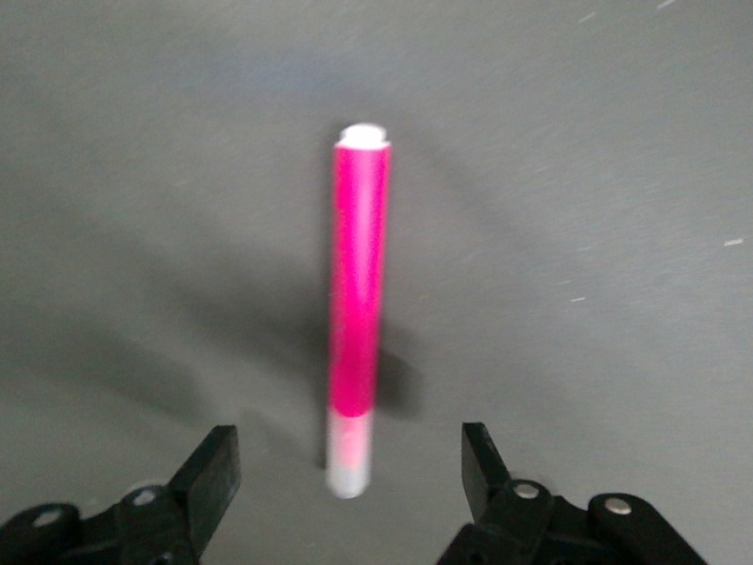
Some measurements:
Which direction, up or down in its own view, must the hand go to point right at the pink marker at (361, 150)?

Up.

What's the z-distance of the pink marker at (361, 150) from the camera?

13.2 cm.

What's the left-right separation from the fingertips to the pink marker at (361, 150)?

Right: 0.5 cm.

